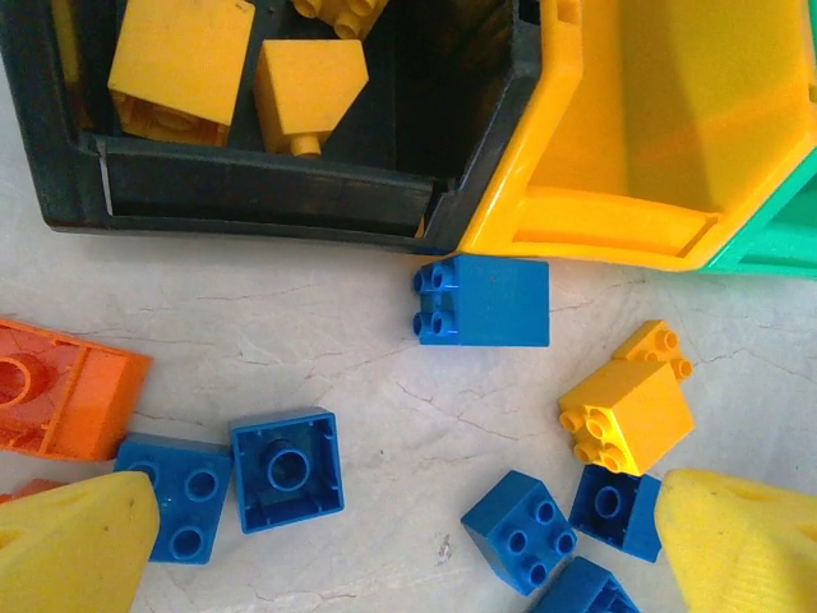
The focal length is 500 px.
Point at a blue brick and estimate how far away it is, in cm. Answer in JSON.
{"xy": [517, 526], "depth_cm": 18.8}
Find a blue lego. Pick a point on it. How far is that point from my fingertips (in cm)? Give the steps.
Where the fingertips would meet: at (405, 497), depth ≈ 9.3 cm
Blue lego: at (287, 459), depth ≈ 15.8 cm
Ahead = object depth − fingertip depth = 15.8 − 9.3 = 6.5 cm
Right of the fingertips ≈ -3.7 cm
Down from the fingertips ≈ 1.3 cm
Straight-line distance = √(ahead² + right² + down²) = √(6.5² + (-3.7)² + 1.3²) = 7.6 cm
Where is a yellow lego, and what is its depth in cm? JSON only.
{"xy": [180, 56], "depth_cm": 13.8}
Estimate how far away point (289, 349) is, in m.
0.178
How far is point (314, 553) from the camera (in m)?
0.177
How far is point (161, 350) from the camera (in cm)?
16.2
